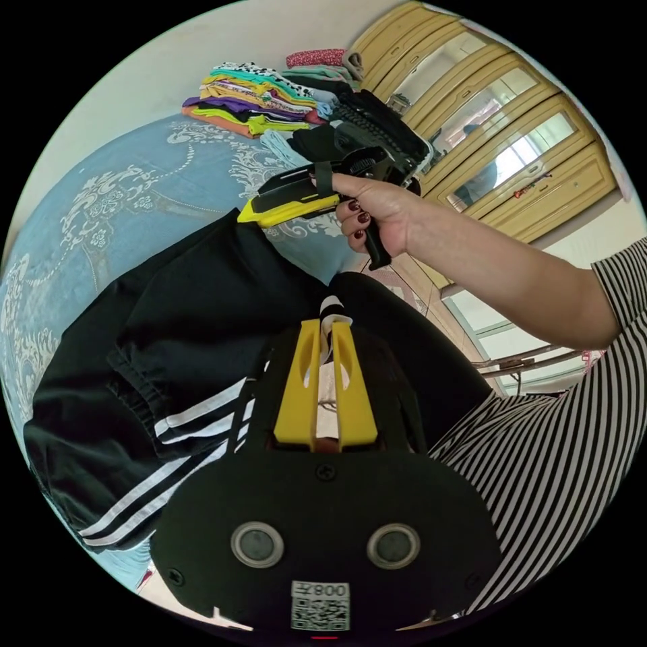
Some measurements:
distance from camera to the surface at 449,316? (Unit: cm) 192.9 cm
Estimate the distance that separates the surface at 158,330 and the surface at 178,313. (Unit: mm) 42 mm
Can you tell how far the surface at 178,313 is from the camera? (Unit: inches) 9.4 in
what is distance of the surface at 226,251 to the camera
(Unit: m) 0.296 m
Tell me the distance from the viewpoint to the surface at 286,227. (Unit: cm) 40.9 cm
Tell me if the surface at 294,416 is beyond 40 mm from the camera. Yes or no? yes
